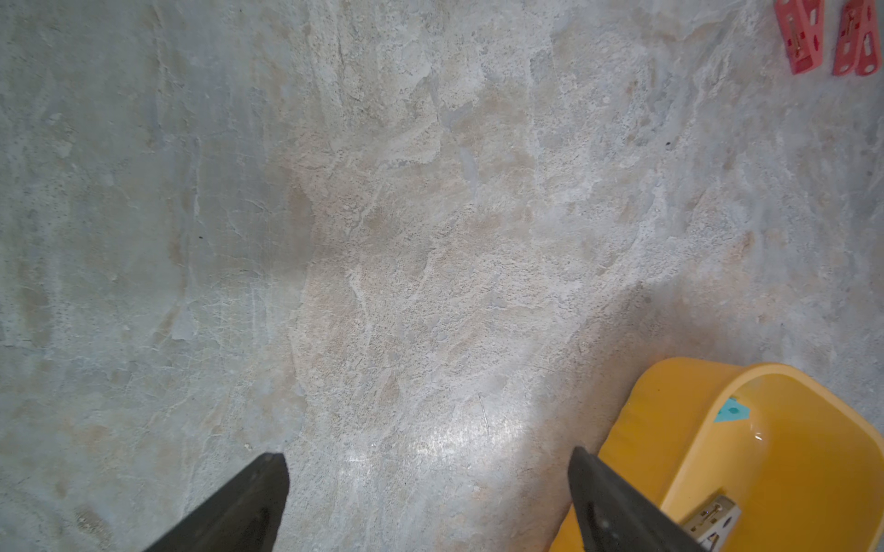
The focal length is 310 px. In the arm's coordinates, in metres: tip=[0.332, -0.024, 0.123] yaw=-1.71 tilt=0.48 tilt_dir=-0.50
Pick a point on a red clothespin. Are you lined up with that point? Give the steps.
Red clothespin: at (793, 16)
Where the gripper would land: (402, 361)
Gap right in the image ≈ 0.297 m
Gap up in the image ≈ 0.237 m
Image right, in the arm's axes = (cos(yaw), sin(yaw)) = (cos(-1.71), sin(-1.71)) = (-0.139, -0.990)
Image up, in the arm's axes = (-sin(yaw), cos(yaw)) = (0.990, -0.139)
Move = gap right × image right + gap up × image up = 0.297 × (-0.139, -0.990) + 0.237 × (0.990, -0.139) = (0.193, -0.327) m
Target = tip + move = (0.332, -0.024) + (0.193, -0.327) = (0.525, -0.351) m
Distance to move = √(0.193² + (-0.327)²) = 0.380 m
Lined up (within 0.02 m)? 0.380 ≥ 0.02, so no
